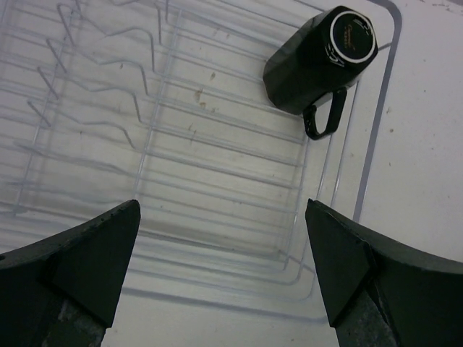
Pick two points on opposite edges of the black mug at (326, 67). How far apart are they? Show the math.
Actual span ≈ 12.3 cm
Edges: (287, 111), (369, 20)
Apparent span = √((369 − 287)² + (111 − 20)²) = 122 px
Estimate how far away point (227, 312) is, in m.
0.345
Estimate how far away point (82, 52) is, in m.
0.321
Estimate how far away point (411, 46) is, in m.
0.394
